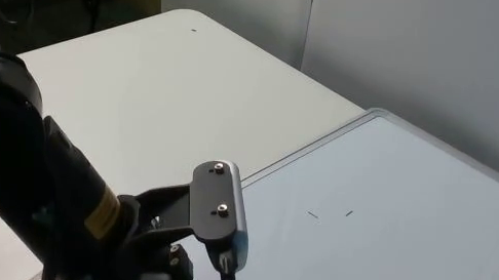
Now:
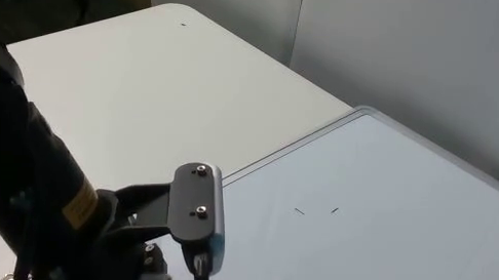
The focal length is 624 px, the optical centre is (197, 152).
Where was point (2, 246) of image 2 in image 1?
[21, 255]
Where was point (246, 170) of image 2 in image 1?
[259, 175]
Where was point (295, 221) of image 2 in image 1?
[308, 224]
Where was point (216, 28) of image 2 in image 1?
[226, 32]
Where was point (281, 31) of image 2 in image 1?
[292, 34]
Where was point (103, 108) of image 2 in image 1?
[115, 115]
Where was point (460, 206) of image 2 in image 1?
[475, 207]
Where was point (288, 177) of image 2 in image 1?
[300, 181]
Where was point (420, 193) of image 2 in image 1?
[434, 195]
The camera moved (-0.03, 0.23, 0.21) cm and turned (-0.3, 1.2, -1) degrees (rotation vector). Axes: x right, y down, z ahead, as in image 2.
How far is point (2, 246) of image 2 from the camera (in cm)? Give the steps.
Match in image 1: (21, 255)
Lens distortion: small
With the camera's turn undone = (21, 255) rotated by (0.3, -1.2, 1) degrees = (5, 249)
Shift in x = 5 − 2 = 3 px, too small to triangulate
Estimated depth ≈ 63.4 cm
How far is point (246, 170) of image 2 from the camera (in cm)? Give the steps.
Match in image 1: (259, 175)
Lens distortion: small
With the camera's turn undone = (259, 175) rotated by (0.3, -1.2, 1) degrees = (245, 173)
Shift in y = 173 − 170 = 3 px, too small to triangulate
Estimated depth ≈ 74.9 cm
